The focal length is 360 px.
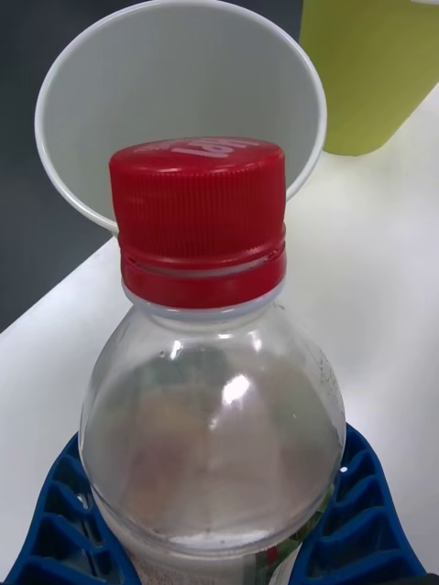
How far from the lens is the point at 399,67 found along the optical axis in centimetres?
35.2

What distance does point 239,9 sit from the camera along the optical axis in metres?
0.28

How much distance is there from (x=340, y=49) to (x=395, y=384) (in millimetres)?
372

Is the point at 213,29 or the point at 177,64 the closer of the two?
the point at 213,29

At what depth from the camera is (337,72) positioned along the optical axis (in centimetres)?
38.7

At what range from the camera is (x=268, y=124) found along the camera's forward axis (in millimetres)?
342

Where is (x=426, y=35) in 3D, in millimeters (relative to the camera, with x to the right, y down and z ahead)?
(182, -227, 316)

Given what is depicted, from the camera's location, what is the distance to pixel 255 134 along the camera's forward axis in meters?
0.37

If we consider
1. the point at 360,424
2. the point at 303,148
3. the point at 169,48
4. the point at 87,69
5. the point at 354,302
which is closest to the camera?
the point at 303,148

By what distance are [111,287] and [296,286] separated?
23.6 centimetres

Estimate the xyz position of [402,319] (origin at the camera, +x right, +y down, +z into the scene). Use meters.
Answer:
(0.230, 0.034, 0.449)

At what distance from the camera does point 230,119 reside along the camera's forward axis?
0.38 metres

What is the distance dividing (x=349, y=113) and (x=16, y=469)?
56.6 centimetres

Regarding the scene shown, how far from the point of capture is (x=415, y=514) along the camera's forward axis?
0.39 metres

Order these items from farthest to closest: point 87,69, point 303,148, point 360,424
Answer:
point 360,424
point 87,69
point 303,148

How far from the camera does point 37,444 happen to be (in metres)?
0.41

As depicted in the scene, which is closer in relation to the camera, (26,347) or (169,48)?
(169,48)

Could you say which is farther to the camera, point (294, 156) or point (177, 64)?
point (177, 64)

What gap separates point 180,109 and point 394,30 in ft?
0.69

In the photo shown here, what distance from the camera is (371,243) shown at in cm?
47.7

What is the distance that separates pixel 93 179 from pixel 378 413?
1.319 feet

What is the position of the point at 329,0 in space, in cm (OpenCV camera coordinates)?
(10.2, -27.1, 33.2)

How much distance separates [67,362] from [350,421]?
0.34 metres
